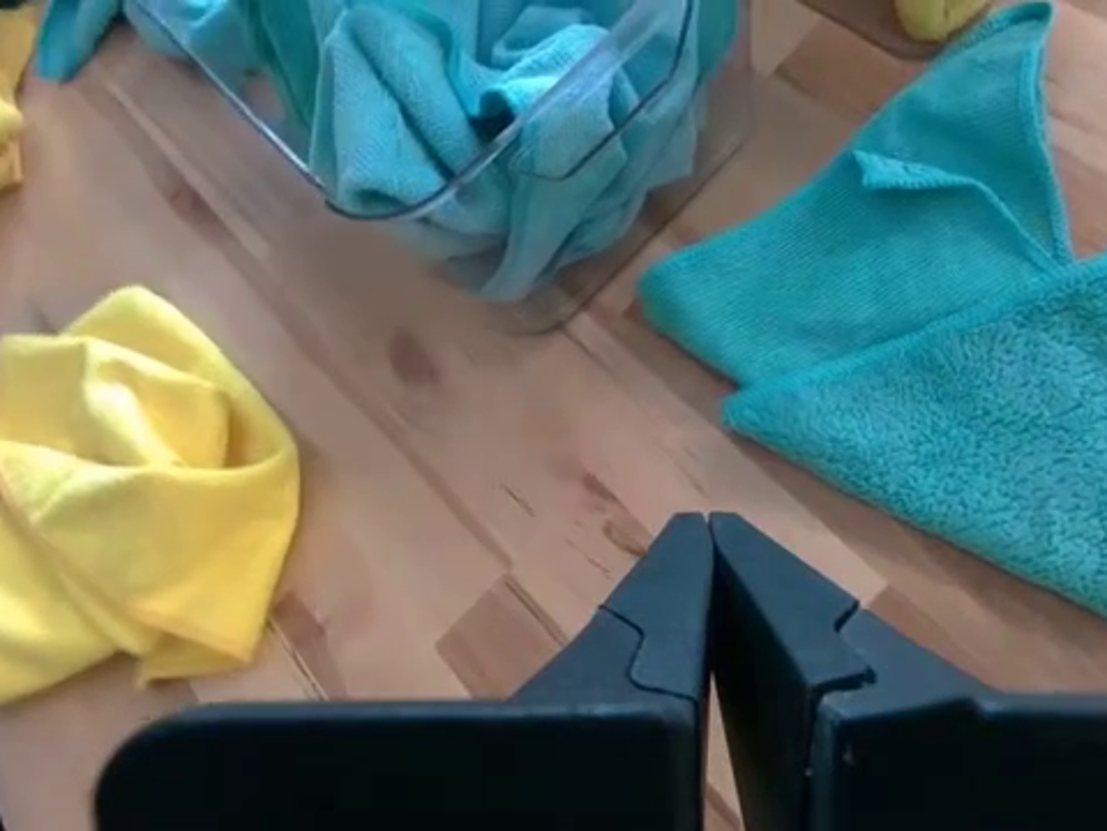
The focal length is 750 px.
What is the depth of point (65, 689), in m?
0.316
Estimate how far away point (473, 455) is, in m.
0.303
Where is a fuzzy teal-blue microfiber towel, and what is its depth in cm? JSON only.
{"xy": [949, 358], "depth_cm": 25.2}
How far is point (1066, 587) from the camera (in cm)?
22.6
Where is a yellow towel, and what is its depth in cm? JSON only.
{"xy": [114, 518], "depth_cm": 29.1}
